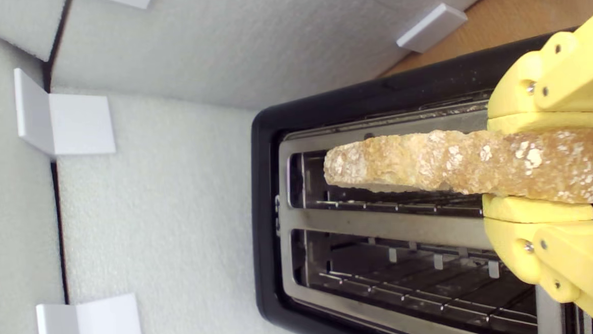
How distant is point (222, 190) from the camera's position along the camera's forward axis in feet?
1.548

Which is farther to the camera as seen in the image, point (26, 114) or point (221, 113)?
point (221, 113)

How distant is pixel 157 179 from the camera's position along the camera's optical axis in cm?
42.5

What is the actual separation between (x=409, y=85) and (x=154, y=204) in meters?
0.293

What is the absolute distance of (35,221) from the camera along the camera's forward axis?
338 millimetres

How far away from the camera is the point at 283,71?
483 mm

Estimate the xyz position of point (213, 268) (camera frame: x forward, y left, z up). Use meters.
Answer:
(0.427, 0.094, -0.115)

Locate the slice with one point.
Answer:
(456, 161)

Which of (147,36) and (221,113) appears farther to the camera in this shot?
(221,113)

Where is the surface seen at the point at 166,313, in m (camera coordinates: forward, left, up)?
(0.377, 0.131, -0.147)

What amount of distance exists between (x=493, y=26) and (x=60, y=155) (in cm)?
49.1

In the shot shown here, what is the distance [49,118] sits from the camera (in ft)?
1.251

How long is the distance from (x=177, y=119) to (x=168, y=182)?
0.282ft

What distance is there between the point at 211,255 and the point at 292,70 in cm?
24.8

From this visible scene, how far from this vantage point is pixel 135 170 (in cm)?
41.4

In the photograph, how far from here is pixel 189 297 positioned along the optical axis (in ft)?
1.306

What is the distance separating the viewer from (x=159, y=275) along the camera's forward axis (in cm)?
38.7

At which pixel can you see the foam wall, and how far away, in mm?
[161,193], 422 mm
